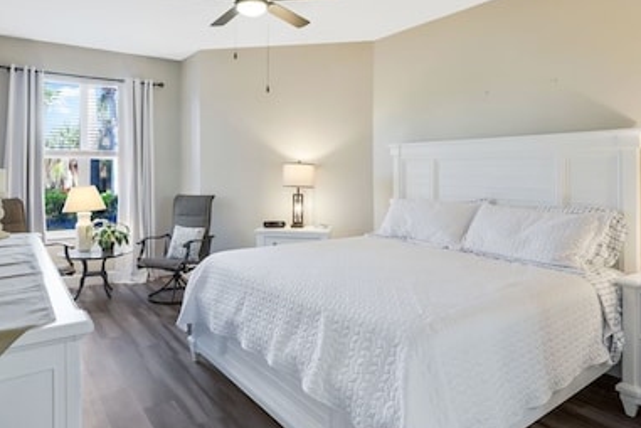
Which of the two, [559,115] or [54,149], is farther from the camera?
[54,149]

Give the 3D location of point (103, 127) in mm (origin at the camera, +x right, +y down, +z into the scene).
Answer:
(-2606, -1052, 4956)

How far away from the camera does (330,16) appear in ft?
12.3

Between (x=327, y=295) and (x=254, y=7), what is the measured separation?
1920 mm

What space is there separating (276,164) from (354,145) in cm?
91

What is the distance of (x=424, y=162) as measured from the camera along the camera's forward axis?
13.1ft

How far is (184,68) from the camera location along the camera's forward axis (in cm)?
526

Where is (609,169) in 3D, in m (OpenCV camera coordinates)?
(1.85, -0.30, 2.89)

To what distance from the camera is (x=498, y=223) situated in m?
3.05

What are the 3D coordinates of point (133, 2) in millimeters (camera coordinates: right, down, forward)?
(-1530, -1732, 3316)

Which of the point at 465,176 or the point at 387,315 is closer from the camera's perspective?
the point at 387,315

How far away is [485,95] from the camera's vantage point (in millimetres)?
3661

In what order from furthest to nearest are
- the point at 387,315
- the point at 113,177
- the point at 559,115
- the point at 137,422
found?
the point at 113,177, the point at 559,115, the point at 137,422, the point at 387,315

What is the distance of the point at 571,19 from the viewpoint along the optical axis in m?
3.09

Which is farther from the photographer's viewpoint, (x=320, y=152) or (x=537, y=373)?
(x=320, y=152)

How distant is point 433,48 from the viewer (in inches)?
158

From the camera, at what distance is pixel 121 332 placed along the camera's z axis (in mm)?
3513

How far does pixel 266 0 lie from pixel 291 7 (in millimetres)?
881

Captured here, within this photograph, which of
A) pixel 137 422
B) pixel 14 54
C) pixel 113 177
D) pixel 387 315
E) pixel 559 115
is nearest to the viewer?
pixel 387 315

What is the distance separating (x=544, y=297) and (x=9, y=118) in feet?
16.0

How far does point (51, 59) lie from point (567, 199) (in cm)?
507

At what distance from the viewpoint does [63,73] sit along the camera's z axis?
14.8 ft

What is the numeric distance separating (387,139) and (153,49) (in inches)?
112
